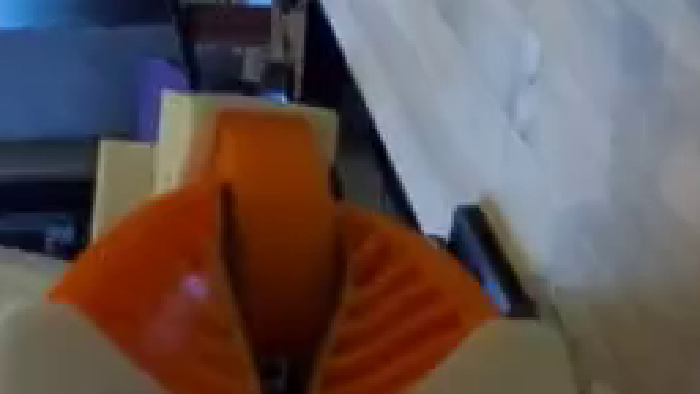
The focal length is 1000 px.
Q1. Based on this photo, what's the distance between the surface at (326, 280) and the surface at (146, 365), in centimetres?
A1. Roughly 4.1cm.

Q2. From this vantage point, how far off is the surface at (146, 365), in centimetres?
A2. 15.4cm from the camera.

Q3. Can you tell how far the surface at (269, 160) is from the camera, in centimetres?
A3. The camera is 18.9cm from the surface at (269, 160).

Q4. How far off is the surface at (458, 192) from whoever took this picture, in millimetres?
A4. Roughly 544mm.

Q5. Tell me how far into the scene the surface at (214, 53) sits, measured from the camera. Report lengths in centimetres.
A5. It's 194.7cm away.

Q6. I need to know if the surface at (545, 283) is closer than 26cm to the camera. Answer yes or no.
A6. No.

